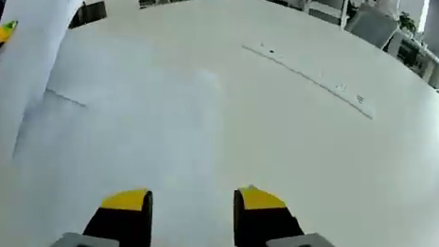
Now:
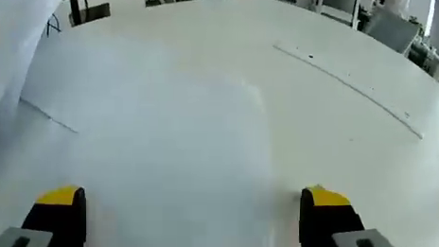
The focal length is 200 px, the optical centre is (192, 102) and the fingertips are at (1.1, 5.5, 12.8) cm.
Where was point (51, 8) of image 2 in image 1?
[66, 23]
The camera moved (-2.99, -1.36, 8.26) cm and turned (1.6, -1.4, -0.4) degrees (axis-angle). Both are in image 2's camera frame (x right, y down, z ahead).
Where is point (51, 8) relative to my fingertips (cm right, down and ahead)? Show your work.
Match in image 1: (66, 23)
Lens distortion: too large to triangulate
Estimated depth: about 16.1 cm
Right of the camera: about -15.6 cm
Down from the camera: about -10.4 cm
Offset = (right, down, depth) - fingertips = (-15.6, -10.4, 16.1) - (1.1, 5.5, 12.8) = (-16.7, -15.9, 3.3) cm
Is that point where the fingertips would close? no
